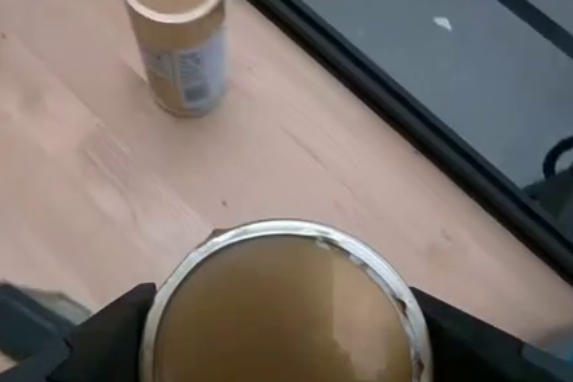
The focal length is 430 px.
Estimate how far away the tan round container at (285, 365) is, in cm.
8.1
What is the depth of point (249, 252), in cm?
8.5
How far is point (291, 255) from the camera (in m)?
0.085
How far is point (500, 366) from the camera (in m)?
0.066
